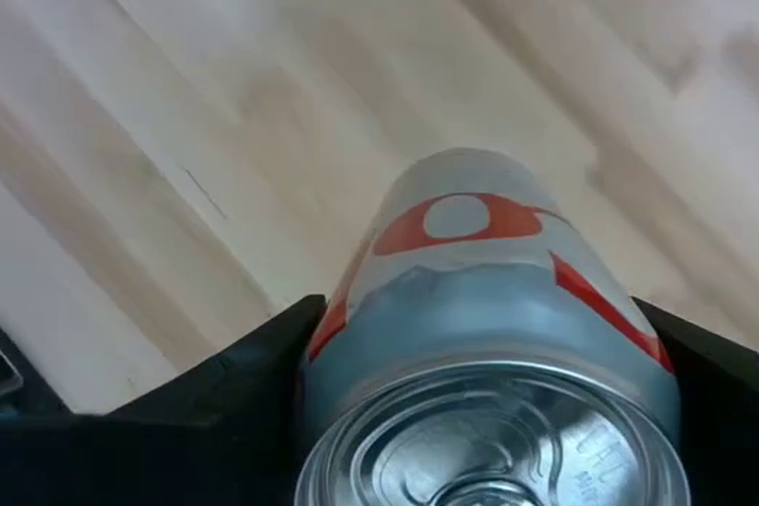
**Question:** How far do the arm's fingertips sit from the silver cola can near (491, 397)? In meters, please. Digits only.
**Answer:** 0.045

